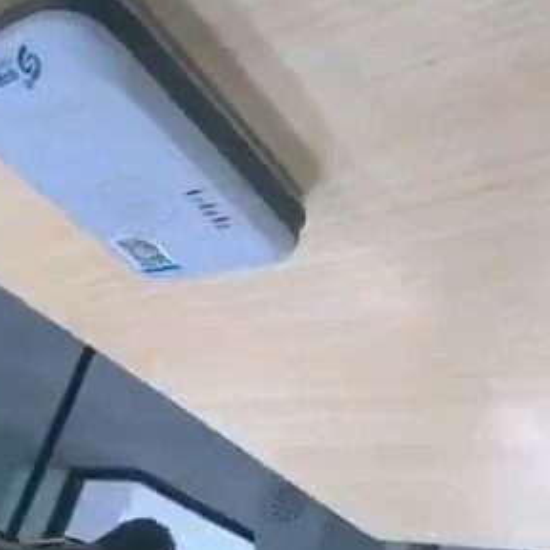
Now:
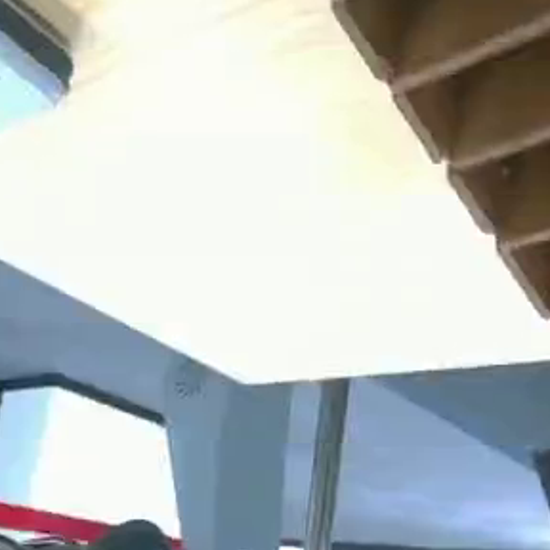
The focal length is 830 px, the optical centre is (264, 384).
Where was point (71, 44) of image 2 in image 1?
[307, 197]
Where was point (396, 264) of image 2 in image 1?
out of view
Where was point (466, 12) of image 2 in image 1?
out of view
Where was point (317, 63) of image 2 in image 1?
out of view
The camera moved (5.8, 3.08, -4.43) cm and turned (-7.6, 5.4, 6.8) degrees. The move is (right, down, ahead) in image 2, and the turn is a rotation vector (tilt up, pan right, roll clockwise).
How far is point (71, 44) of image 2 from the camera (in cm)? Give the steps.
Match in image 1: (307, 197)
Lens distortion: small
Corrected for the turn = (307, 197) rotated by (7.6, -5.4, -6.8) degrees = (199, 78)
Parallax in x = 199 - 71 = 128 px
Pixels from centre = 199 - 264 = -65 px
Depth = (focal length * move right - pixels from centre * move ahead) / parallax = (830 * 5.8 - (-65) * (-4.43)) / 128 = (4814 - 287.95) / 128 = 4526.05 / 128 = 35.4 cm
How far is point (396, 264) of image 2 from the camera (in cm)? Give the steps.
Match in image 1: out of view, so can't triangulate
Depth ≈ 50.1 cm
